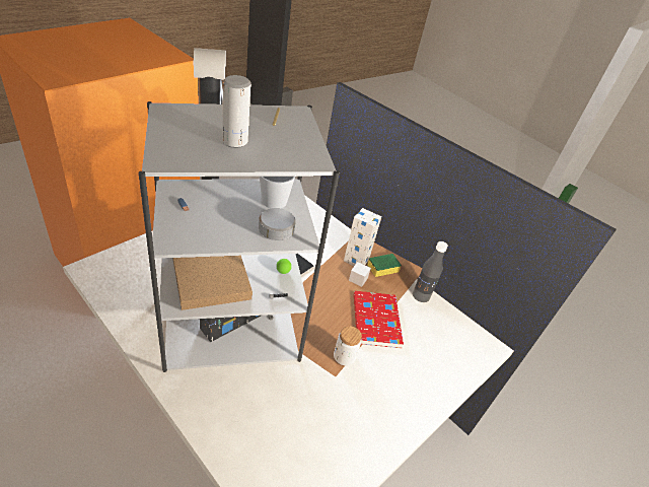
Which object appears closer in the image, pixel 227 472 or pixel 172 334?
pixel 227 472

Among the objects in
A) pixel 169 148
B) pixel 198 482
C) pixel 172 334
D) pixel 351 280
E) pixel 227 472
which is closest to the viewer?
pixel 169 148

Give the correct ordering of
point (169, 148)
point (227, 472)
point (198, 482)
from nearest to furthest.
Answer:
1. point (169, 148)
2. point (227, 472)
3. point (198, 482)

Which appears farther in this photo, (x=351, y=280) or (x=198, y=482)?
(x=198, y=482)

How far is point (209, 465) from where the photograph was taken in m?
1.124

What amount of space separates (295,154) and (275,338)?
2.069ft

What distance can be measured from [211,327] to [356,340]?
1.317 ft

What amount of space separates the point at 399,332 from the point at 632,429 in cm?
163.7

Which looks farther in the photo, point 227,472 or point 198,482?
point 198,482

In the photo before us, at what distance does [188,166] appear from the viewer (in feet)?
2.979

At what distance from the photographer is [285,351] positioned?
1389mm

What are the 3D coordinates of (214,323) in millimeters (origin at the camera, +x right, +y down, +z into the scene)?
(-305, 221, 1326)

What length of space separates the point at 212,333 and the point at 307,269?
435 mm

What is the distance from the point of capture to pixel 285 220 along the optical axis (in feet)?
3.639

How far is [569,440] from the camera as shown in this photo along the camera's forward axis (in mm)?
2301

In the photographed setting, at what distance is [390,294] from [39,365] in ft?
5.432

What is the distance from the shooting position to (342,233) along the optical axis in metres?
1.840

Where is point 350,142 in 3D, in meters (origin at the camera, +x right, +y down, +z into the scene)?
(0.107, -0.424, 2.055)

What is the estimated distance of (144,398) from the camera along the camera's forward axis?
210.1 centimetres

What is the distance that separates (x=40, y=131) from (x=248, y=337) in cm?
122.9

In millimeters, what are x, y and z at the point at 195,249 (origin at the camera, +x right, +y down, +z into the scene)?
(-283, 12, 1045)

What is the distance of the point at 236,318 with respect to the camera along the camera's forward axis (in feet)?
4.549

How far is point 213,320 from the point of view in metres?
1.314
